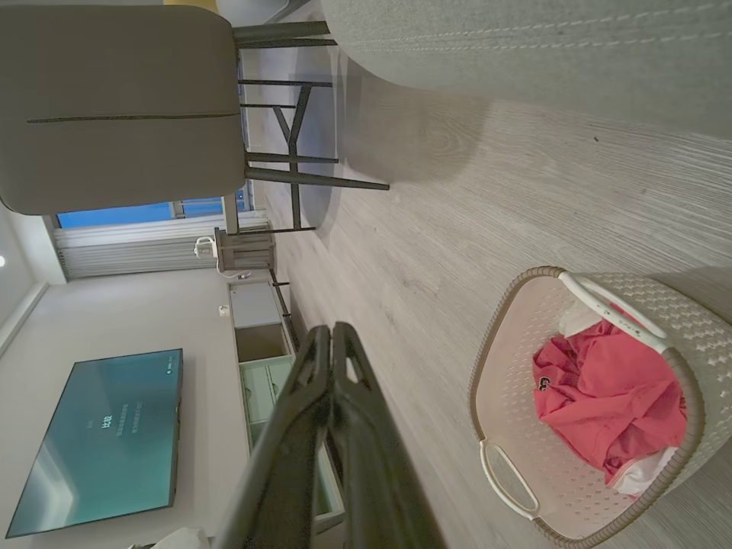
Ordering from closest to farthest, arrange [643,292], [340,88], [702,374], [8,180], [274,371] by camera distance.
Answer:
[702,374]
[643,292]
[8,180]
[340,88]
[274,371]

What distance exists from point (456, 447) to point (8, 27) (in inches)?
50.08

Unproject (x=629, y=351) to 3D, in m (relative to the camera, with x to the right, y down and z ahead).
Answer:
(0.277, 0.081, 0.420)

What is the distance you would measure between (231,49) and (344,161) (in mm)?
640

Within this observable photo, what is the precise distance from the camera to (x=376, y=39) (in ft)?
1.055

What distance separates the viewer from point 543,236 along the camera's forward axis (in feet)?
1.984

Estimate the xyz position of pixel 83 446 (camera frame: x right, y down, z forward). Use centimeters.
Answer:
(-152.2, 93.2, 185.8)

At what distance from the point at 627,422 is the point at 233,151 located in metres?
0.920

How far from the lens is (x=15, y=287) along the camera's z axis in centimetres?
301.8

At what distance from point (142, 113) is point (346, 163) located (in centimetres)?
77.2

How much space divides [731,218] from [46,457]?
265.6 centimetres

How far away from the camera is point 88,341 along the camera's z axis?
8.818 feet

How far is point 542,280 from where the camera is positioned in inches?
16.93

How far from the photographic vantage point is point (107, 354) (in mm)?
2578

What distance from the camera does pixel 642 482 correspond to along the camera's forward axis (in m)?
0.427

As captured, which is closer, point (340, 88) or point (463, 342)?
point (463, 342)

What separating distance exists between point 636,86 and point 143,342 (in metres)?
3.154

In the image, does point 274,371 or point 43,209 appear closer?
point 43,209

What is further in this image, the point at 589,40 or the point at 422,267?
the point at 422,267

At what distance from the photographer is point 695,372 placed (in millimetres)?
298

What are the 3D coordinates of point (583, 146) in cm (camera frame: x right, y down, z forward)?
(28.7, -17.1, 52.2)

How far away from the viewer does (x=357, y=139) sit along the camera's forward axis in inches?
50.26

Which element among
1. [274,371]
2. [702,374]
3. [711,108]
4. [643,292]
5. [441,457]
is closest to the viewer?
[711,108]
